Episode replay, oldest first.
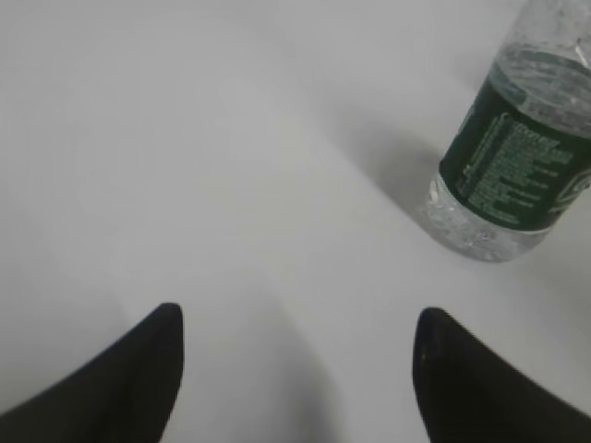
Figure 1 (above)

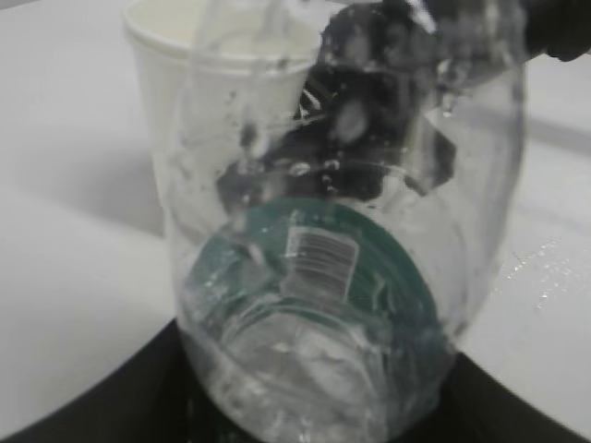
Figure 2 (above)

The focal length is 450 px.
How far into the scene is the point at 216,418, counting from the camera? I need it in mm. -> 70
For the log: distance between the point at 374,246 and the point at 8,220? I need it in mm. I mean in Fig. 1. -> 135
